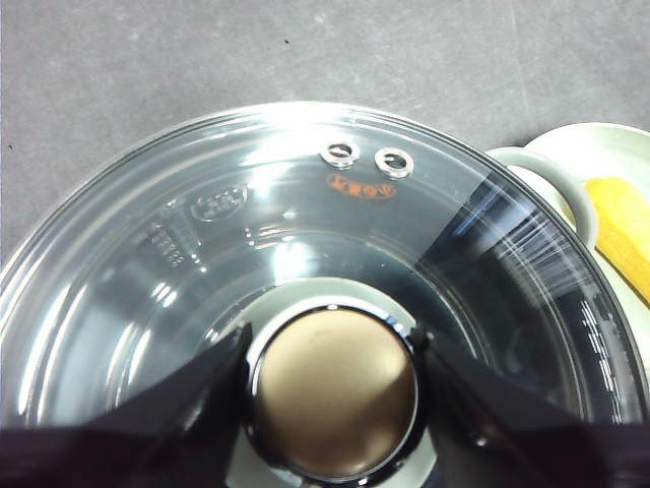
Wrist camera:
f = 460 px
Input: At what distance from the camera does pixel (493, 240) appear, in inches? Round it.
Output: about 8 inches
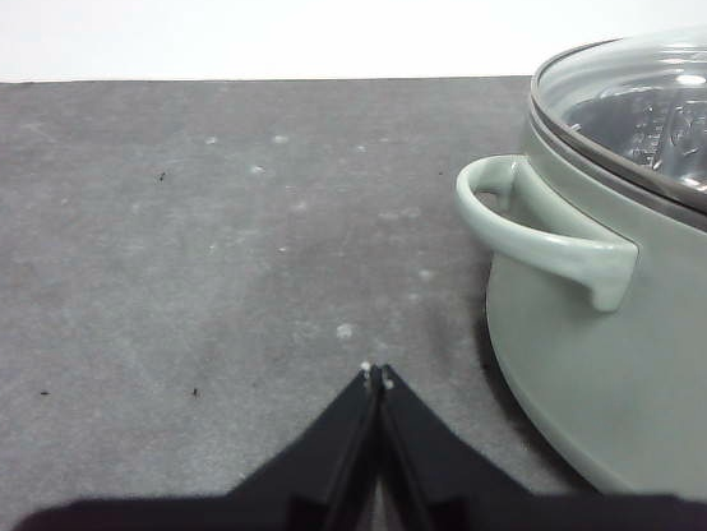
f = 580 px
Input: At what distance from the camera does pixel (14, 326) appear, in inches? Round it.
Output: about 13 inches
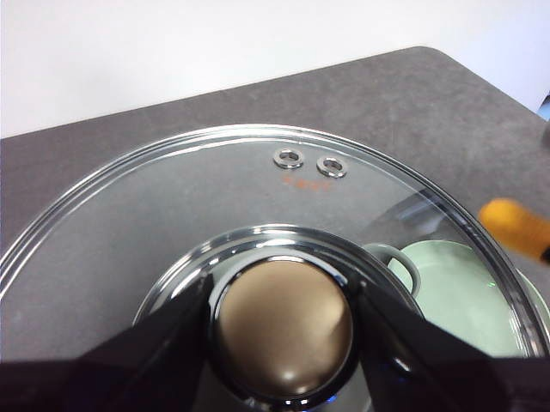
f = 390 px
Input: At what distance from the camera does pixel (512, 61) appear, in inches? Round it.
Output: about 45 inches
